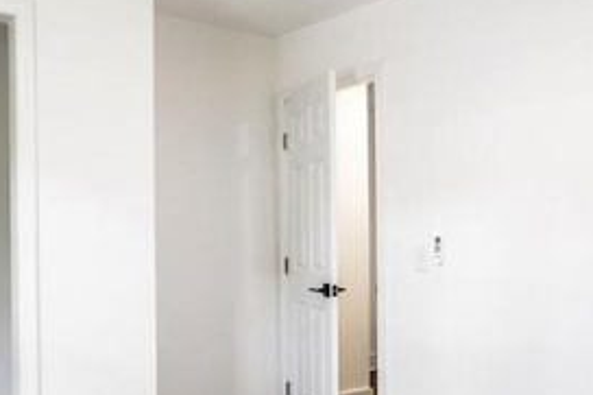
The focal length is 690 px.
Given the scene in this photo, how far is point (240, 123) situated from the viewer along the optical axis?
14.2ft

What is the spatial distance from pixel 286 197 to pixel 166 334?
112cm

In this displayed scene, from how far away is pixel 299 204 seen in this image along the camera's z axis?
415 centimetres

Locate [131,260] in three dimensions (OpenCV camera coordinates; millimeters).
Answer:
(-737, 284, 3027)

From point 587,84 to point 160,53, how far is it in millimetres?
2313

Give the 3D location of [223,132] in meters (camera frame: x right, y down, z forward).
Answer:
(-0.46, -0.40, 4.26)

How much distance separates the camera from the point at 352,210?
491cm

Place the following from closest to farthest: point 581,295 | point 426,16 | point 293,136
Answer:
point 581,295
point 426,16
point 293,136

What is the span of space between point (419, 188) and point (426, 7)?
904 millimetres

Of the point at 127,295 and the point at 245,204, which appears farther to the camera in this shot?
the point at 245,204

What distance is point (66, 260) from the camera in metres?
2.82

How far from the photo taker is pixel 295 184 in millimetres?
4210

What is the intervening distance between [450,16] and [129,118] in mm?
1610

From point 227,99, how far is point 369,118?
130 centimetres

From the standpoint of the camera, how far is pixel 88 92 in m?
2.93

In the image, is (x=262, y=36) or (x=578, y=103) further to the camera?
(x=262, y=36)

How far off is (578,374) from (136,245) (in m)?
1.93

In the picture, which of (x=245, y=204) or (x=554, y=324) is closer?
(x=554, y=324)

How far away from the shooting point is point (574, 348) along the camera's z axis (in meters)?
2.82

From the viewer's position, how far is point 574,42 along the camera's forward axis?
9.47ft

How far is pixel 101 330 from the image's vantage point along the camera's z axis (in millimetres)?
2914

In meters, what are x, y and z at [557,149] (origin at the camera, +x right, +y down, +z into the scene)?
(1.08, -0.20, 2.93)

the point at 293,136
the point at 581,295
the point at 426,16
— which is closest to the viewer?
the point at 581,295
